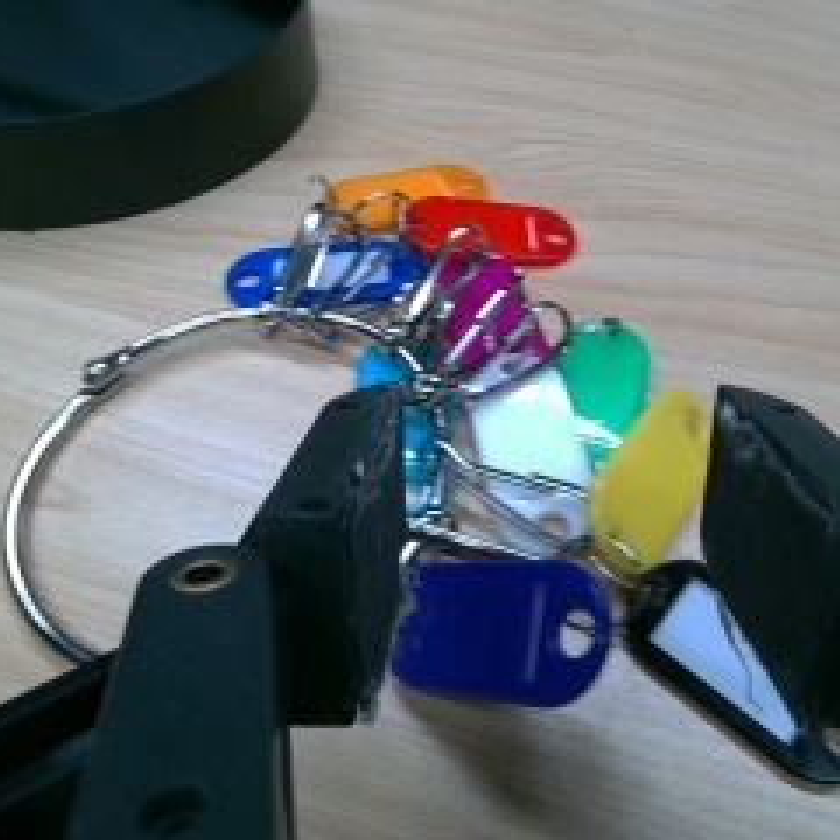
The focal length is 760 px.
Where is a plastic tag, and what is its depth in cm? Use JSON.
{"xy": [505, 628], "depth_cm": 11.3}
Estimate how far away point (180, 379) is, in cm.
17.1
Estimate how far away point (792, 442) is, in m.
0.084
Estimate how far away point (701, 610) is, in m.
0.140
